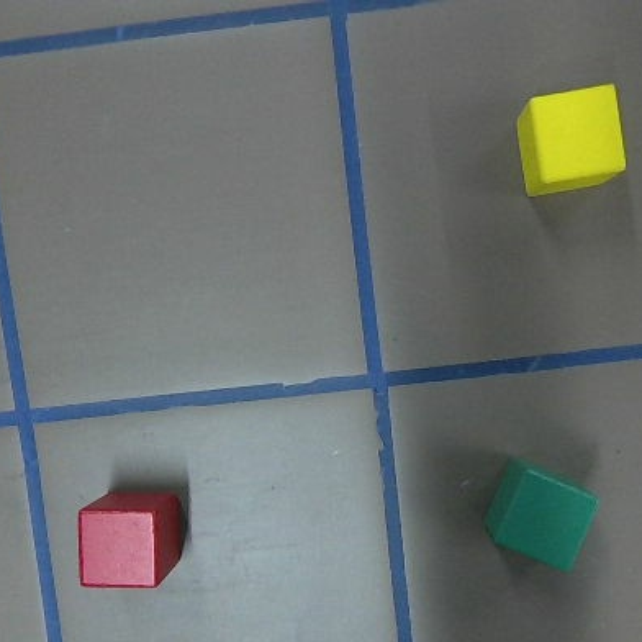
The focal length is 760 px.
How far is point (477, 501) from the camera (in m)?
0.506
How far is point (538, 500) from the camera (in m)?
0.453
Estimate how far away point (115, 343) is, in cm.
50.5
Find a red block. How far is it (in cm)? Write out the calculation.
Pixel: (130, 533)
Opposite edges: (79, 540), (182, 540)
Span in the image = 182 - 79 = 103 px
Actual span ≈ 6.7 cm
Distance = focal length · actual span / span in the image = 760 · 6.7 / 103 = 49.4 cm
